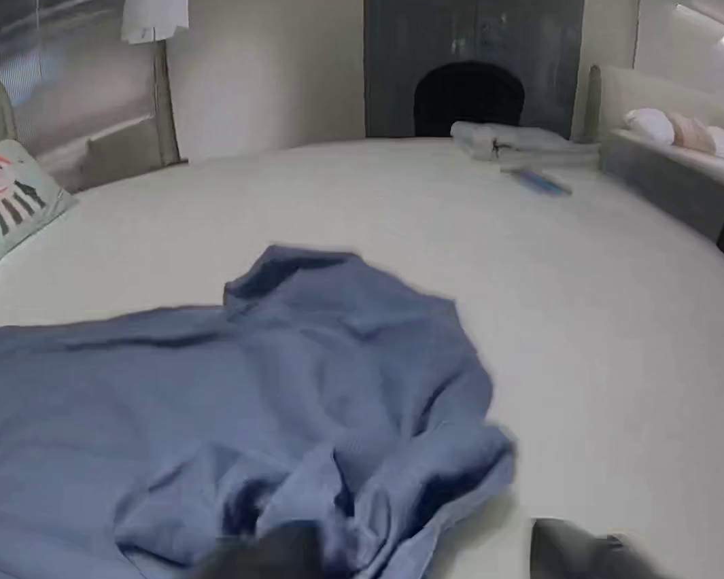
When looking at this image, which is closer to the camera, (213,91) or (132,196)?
(132,196)

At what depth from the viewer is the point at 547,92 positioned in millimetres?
2299

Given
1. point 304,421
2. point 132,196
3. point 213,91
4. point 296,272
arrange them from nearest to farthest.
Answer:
1. point 304,421
2. point 296,272
3. point 132,196
4. point 213,91

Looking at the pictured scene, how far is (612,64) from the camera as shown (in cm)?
209.4

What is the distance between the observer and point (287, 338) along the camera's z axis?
0.259 meters

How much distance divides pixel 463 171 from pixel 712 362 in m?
0.565

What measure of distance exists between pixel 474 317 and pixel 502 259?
4.38 inches

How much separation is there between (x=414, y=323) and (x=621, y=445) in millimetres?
151

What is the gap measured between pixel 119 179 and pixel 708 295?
2518mm

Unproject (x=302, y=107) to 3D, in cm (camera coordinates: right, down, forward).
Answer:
(-43.3, -122.8, 245.1)

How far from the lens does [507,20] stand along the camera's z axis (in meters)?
2.077

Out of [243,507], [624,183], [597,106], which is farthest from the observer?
[597,106]

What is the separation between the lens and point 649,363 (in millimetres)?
231

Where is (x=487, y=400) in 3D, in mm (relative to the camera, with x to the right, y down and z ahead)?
(74, 65, 212)

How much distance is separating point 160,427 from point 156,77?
2.793 m

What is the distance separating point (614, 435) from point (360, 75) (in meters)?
2.635

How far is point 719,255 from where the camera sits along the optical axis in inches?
15.75

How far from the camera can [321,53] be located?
7.453ft

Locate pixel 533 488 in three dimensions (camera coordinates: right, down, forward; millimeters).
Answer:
(85, 101, 164)

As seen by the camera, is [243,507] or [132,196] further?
[132,196]

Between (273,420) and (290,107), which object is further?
(290,107)

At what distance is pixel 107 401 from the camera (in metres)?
0.243

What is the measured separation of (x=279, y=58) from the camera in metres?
2.284
